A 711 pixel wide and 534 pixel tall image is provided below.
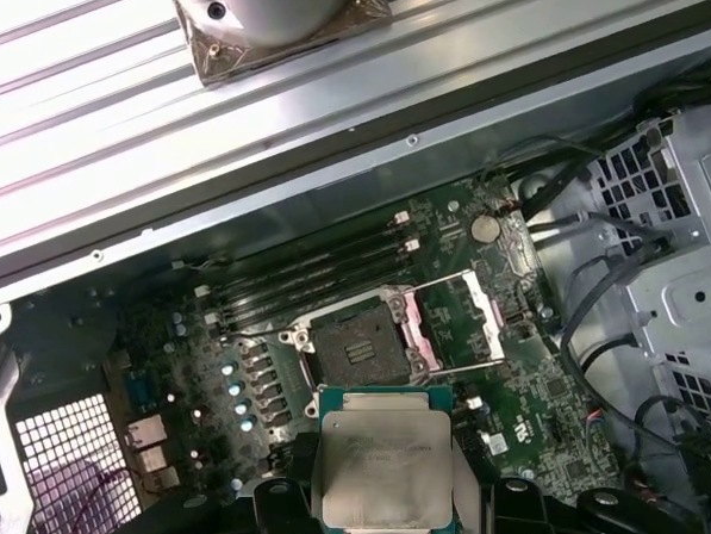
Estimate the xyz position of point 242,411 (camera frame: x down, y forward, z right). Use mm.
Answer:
(101, 327, -78)

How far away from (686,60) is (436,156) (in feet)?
0.409

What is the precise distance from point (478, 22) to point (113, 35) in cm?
29.1

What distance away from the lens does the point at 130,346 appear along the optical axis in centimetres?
33.9

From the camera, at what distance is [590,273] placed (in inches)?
13.75

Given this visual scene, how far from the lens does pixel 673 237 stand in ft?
0.924

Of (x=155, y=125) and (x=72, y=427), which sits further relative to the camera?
(x=155, y=125)

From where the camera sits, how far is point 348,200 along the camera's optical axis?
0.291m

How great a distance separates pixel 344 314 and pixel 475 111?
0.181 metres

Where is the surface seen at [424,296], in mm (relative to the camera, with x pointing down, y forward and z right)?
(21, 337, 49)

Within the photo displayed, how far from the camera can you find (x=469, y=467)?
5.00 inches

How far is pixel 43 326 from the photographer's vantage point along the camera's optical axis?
0.756 ft

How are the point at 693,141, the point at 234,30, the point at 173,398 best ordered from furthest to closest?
the point at 234,30 > the point at 173,398 > the point at 693,141

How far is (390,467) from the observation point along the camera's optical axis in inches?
6.03

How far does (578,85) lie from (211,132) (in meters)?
0.274

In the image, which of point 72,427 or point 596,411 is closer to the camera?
point 72,427

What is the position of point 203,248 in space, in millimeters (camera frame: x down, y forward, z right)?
(-11, 291, -93)

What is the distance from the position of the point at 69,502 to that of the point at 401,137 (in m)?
0.247

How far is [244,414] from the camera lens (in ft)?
1.097

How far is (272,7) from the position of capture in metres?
0.330

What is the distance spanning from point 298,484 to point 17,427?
19.2cm

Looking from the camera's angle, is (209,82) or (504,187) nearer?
(504,187)

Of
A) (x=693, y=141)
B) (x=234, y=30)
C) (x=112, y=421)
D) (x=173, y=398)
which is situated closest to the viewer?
(x=693, y=141)
